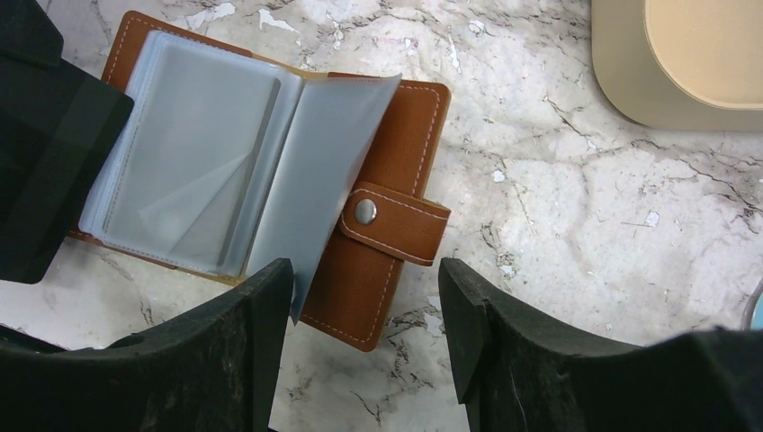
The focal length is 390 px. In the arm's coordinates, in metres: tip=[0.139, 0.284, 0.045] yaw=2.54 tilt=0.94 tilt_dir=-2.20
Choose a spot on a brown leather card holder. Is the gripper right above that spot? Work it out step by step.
Brown leather card holder: pixel (372, 245)
Spot straight below the gripper: (366, 266)
Gap right in the picture ~ 0.002 m
Gap up in the picture ~ 0.008 m
Picture right, in the arm's axes = (cos(yaw), sin(yaw)) = (cos(2.54), sin(2.54)) = (-0.824, 0.566)
Picture up, in the arm's axes = (-sin(yaw), cos(yaw)) = (-0.566, -0.824)
Move = gap right * picture right + gap up * picture up = 0.002 * (-0.824, 0.566) + 0.008 * (-0.566, -0.824) = (-0.006, -0.005) m
Target = tip + move = (0.139, 0.284) + (-0.006, -0.005) = (0.133, 0.279) m
Length of the move = sqrt((-0.006)**2 + (-0.005)**2) = 0.008 m
Lined up (within 0.02 m)? 0.008 < 0.02, so yes
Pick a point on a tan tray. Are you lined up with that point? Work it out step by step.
Tan tray: pixel (677, 47)
Spot straight below the gripper: (366, 266)
Gap right in the picture ~ 0.156 m
Gap up in the picture ~ 0.106 m
Picture right, in the arm's axes = (cos(yaw), sin(yaw)) = (cos(2.54), sin(2.54)) = (-0.824, 0.566)
Picture up, in the arm's axes = (-sin(yaw), cos(yaw)) = (-0.566, -0.824)
Move = gap right * picture right + gap up * picture up = 0.156 * (-0.824, 0.566) + 0.106 * (-0.566, -0.824) = (-0.189, 0.001) m
Target = tip + move = (0.139, 0.284) + (-0.189, 0.001) = (-0.050, 0.285) m
Length of the move = sqrt((-0.189)**2 + 0.001**2) = 0.189 m
Lined up (within 0.02 m)? 0.189 >= 0.02, so no
